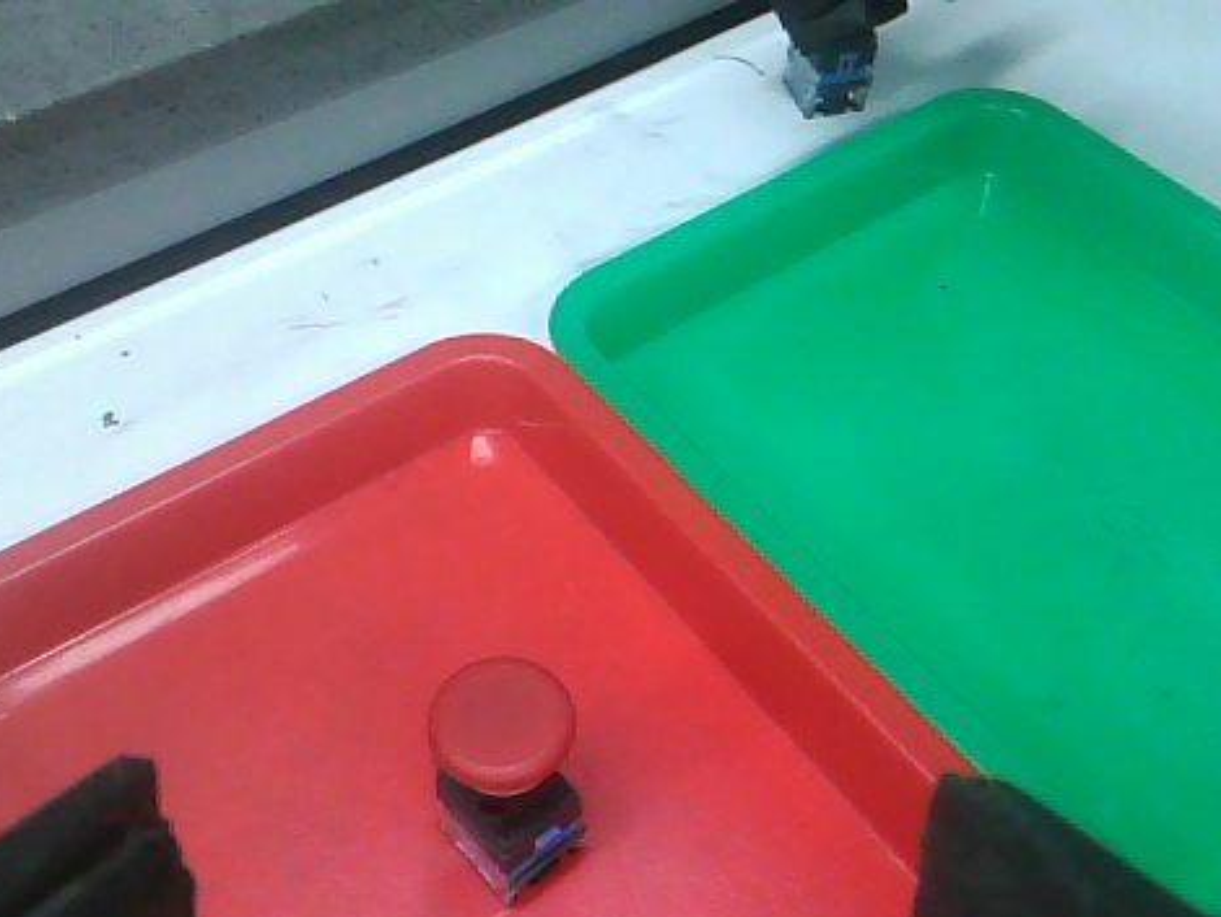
Q: Which side edge of the image, right or left, would the green tray at 1040,422 reach first if pushed sideways along the shortest route out?
Options: right | left
A: right
Q: To move the green tray at 1040,422 toward the frame edge it is already nearest, should the wrist yaw left or right?
Options: left | right
A: left
